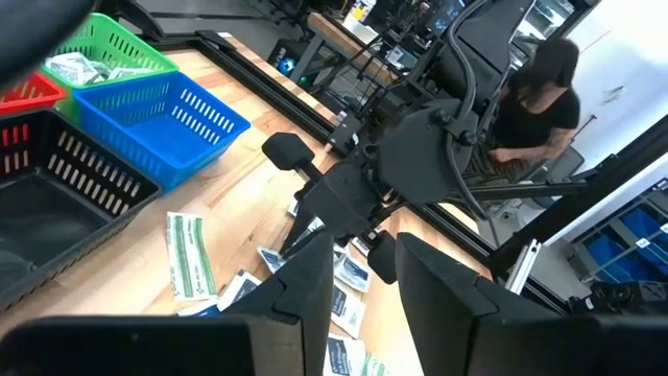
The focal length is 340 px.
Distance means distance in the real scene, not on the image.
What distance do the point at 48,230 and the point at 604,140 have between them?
4.564 m

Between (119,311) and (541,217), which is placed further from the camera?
(541,217)

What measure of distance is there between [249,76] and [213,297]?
1.507 feet

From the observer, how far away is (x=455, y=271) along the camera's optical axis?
0.254 feet

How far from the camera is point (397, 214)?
2.020ft

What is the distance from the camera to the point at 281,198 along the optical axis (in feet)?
1.466

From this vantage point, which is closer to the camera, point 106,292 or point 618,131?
point 106,292

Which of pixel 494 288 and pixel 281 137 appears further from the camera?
pixel 281 137

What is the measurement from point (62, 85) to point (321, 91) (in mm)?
2668

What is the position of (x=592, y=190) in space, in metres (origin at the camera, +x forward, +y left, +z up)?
(0.570, -0.436, 0.001)

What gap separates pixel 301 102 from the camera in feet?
2.216

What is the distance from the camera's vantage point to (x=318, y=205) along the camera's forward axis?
0.958ft

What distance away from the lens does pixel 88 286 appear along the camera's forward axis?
239 mm

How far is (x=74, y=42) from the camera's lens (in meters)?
0.385

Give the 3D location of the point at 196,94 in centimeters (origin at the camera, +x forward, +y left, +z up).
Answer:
(41.7, 17.3, 12.0)

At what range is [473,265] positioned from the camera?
0.650 metres

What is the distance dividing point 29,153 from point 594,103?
4.564m
